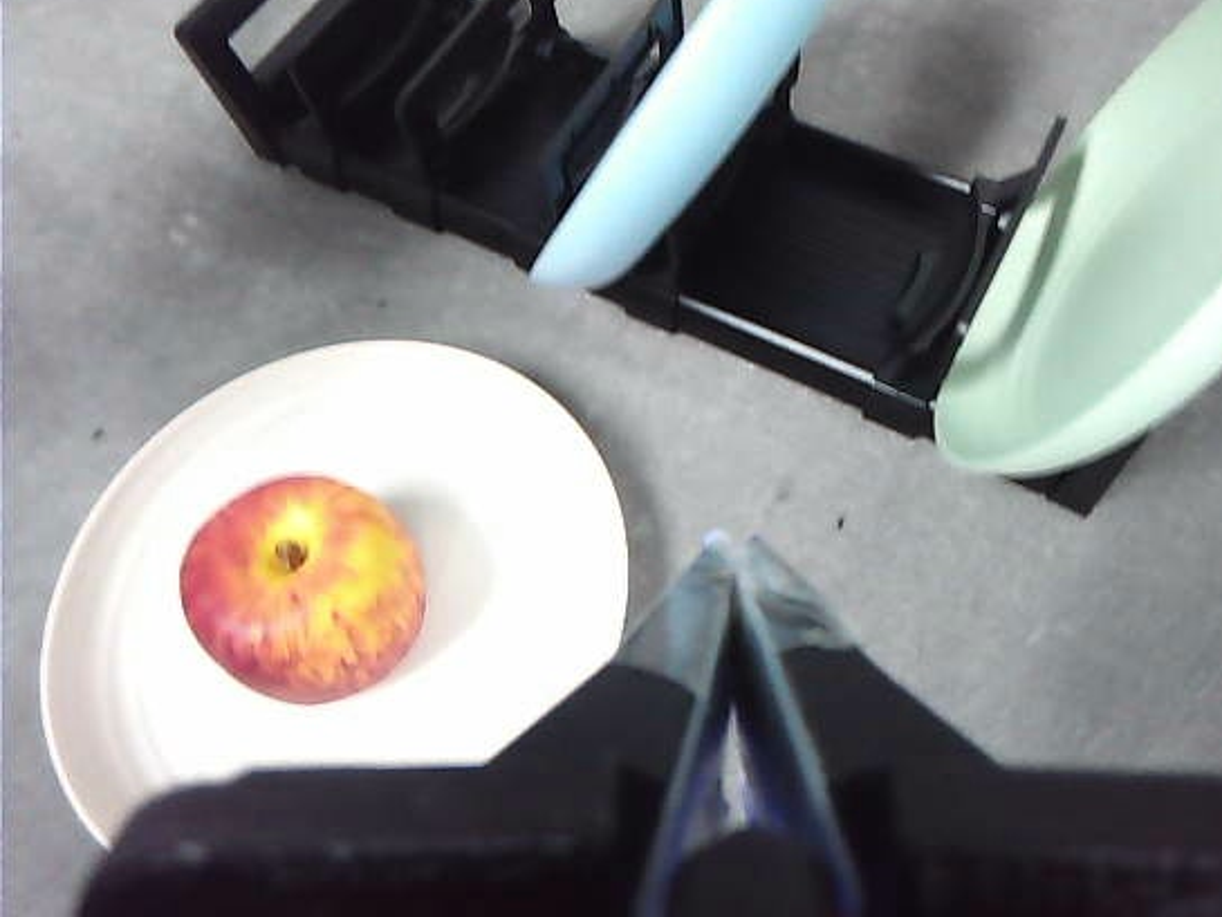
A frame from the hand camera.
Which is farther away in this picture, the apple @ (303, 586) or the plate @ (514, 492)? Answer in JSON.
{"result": "plate"}
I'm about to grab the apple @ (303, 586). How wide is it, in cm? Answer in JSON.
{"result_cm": 7.4}
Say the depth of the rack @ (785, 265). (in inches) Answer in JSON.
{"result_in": 16.9}
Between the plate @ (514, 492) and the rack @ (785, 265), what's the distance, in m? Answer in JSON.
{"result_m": 0.147}
